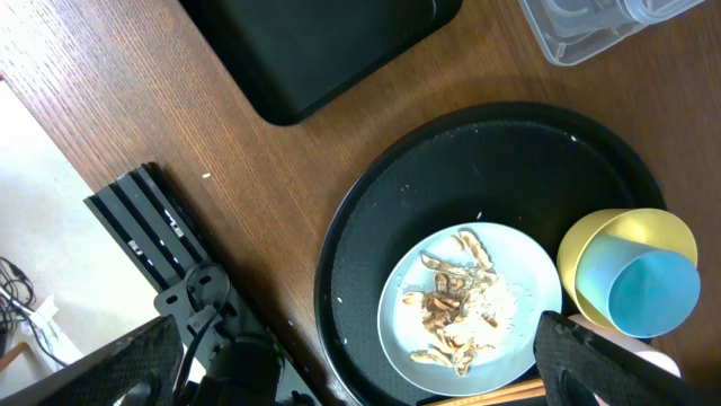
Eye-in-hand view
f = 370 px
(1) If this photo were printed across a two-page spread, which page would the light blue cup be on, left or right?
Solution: Right.
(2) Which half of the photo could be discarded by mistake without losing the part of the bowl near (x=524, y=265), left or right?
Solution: Left.
